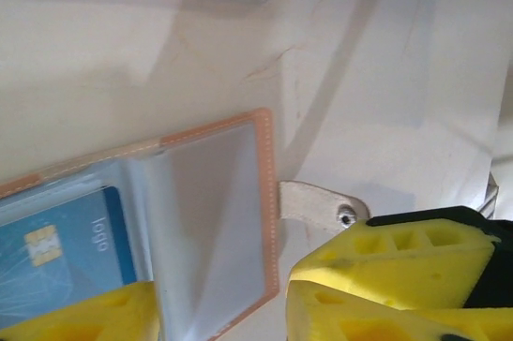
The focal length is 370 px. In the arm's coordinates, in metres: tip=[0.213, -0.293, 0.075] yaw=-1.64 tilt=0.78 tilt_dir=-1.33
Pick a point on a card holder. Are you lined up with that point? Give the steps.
Card holder: pixel (174, 210)
Where the gripper would land, going straight down: (131, 244)
Error right in the picture ≈ 0.023 m
Error up in the picture ≈ 0.005 m
Picture right, in the arm's axes = (cos(yaw), sin(yaw)) = (cos(-1.64), sin(-1.64)) = (-0.069, -0.998)
Picture up, in the arm's axes = (-sin(yaw), cos(yaw)) = (0.998, -0.069)
Move = error right × picture right + error up × picture up = 0.023 × (-0.069, -0.998) + 0.005 × (0.998, -0.069) = (0.003, -0.023) m
Goal = tip + move = (0.213, -0.293) + (0.003, -0.023) = (0.216, -0.316) m
Length of the move = √(0.003² + (-0.023)²) = 0.023 m
Lined up (within 0.02 m)? 0.023 ≥ 0.02, so no
